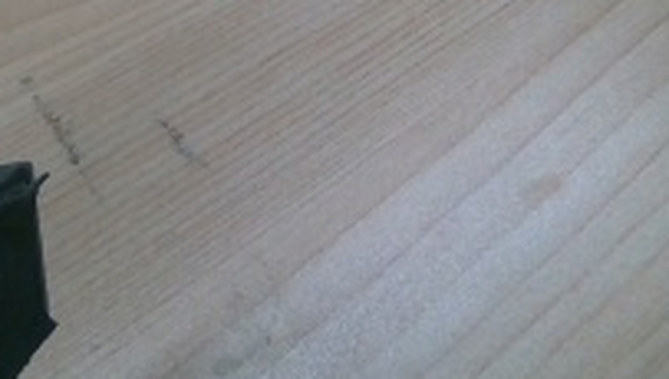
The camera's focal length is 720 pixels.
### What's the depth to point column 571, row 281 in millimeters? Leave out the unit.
143

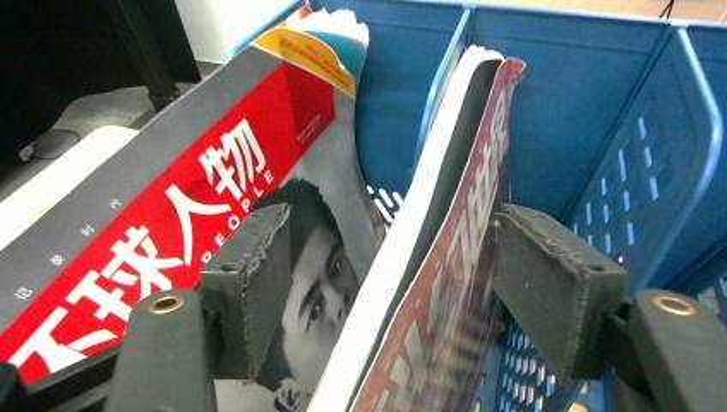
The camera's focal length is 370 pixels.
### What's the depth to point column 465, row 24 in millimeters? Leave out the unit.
156

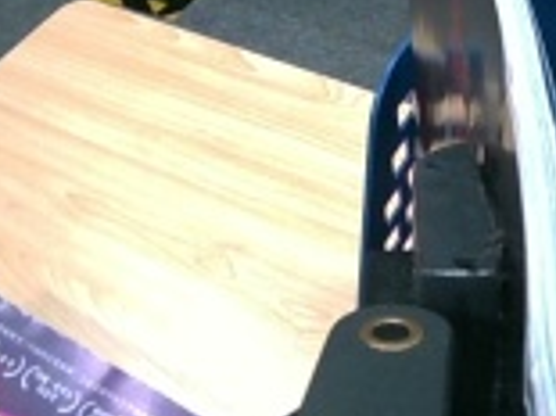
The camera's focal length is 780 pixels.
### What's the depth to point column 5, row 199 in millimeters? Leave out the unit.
624

